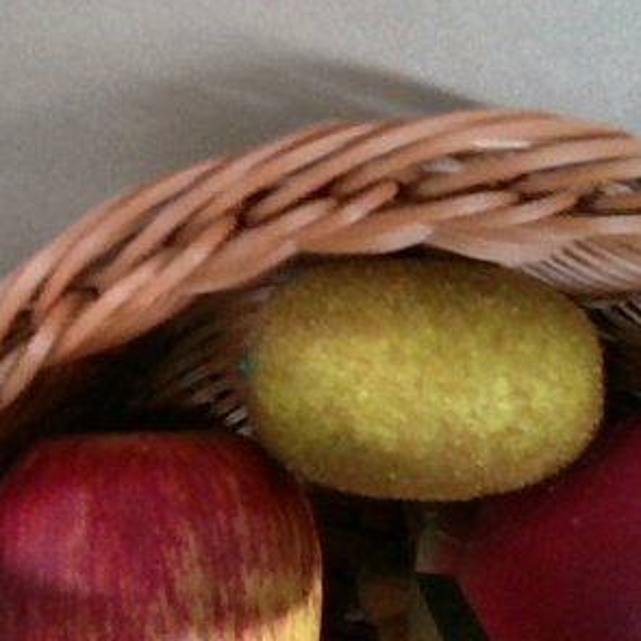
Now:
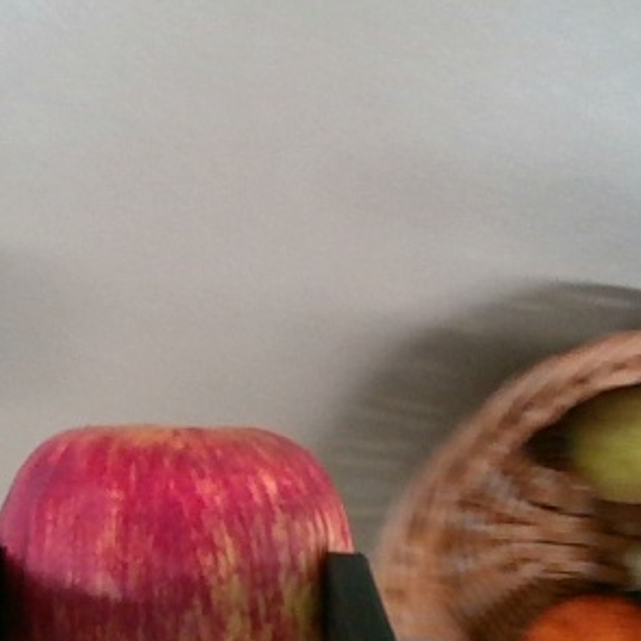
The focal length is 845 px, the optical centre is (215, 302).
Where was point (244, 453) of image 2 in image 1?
moved
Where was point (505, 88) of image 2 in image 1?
out of view
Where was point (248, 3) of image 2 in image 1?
out of view
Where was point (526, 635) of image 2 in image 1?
out of view
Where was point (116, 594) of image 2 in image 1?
moved
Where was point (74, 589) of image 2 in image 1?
moved
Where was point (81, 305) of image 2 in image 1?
out of view
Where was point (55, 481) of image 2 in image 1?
moved
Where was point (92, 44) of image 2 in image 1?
out of view
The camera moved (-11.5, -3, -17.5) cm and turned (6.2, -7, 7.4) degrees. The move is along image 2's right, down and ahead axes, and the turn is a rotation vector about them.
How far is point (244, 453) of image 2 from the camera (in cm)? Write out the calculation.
Match in image 1: it moved, so can't triangulate
Depth ~ 15.6 cm
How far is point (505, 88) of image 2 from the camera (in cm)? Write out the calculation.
Match in image 1: out of view, so can't triangulate
Depth ~ 34.3 cm
